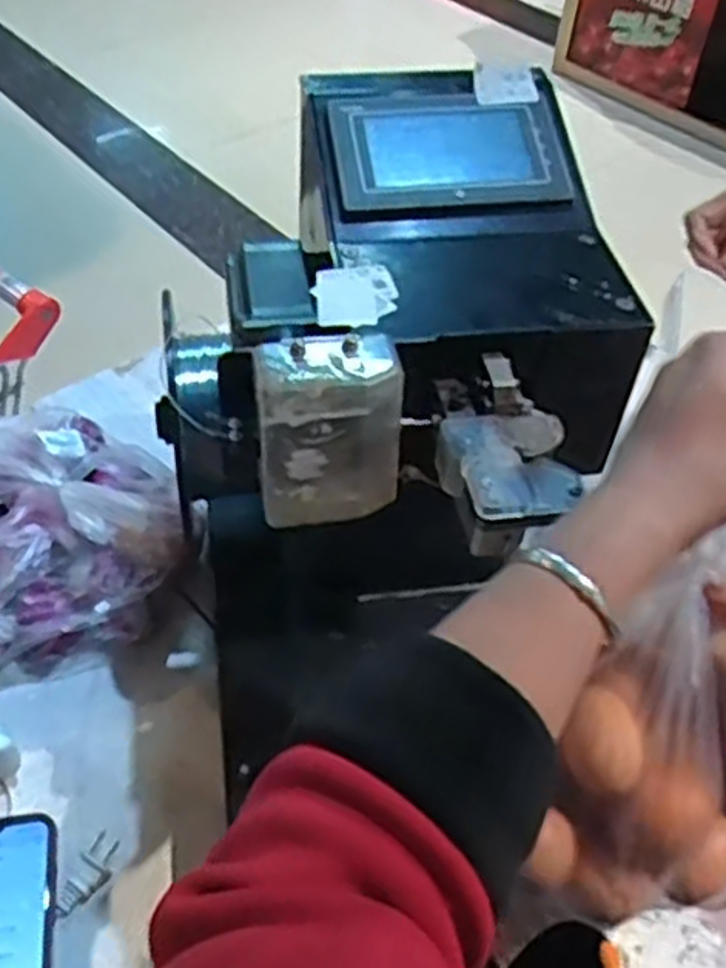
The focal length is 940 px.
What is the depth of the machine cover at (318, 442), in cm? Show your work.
Edge pixels: (329, 334), (329, 523)
True size ≈ 9.4 cm
Apparent size = 523 - 334 = 189 px
Distance = focal length × true size / apparent size = 940 × 9.4 / 189 = 46.8 cm
